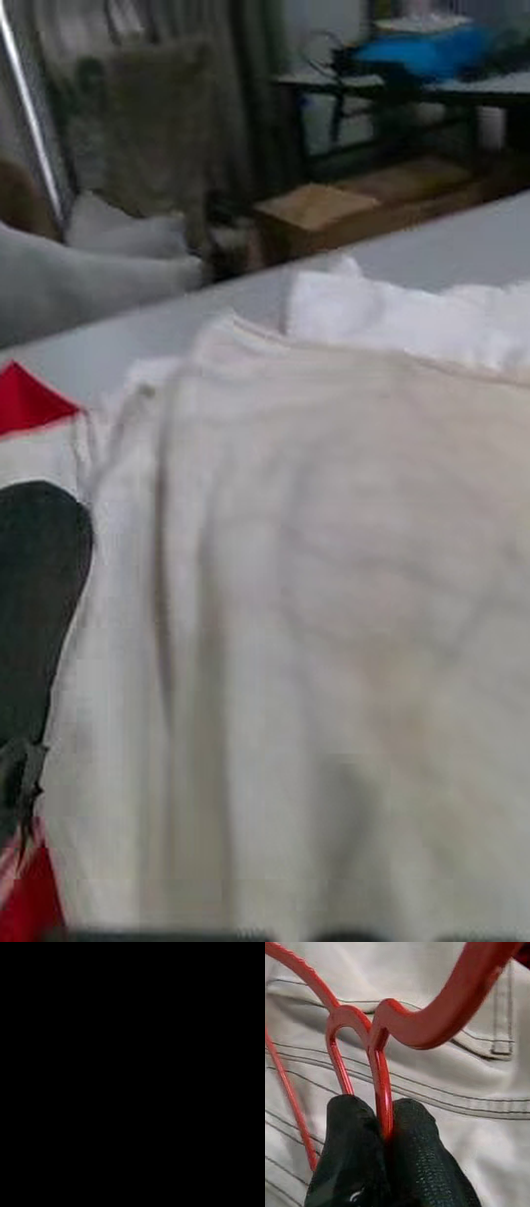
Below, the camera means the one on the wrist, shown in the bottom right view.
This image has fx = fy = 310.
- pixel 416,1181 depth: 6.2 centimeters
- farthest of pixel 310,971 and pixel 499,1059: Pixel 499,1059
- pixel 387,1100 distance to camera: 8.5 centimeters
- Euclidean pixel 416,1181–pixel 387,1100: 2.8 centimeters
- pixel 441,1109 camera distance: 15.7 centimeters
- pixel 416,1089 vs pixel 378,1082 farther: Pixel 416,1089
- distance pixel 378,1082 to pixel 499,1059: 10.9 centimeters
